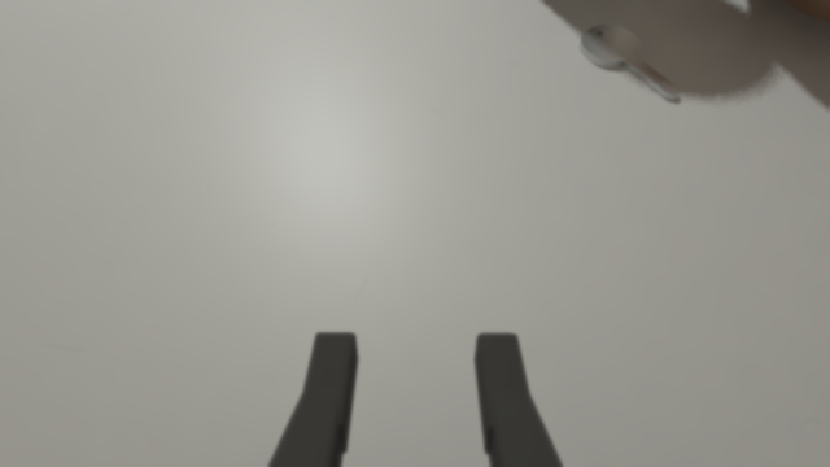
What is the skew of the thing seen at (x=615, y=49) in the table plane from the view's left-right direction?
60 deg

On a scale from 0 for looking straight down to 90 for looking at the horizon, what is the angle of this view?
32 deg

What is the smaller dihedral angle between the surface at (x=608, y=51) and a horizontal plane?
0 deg

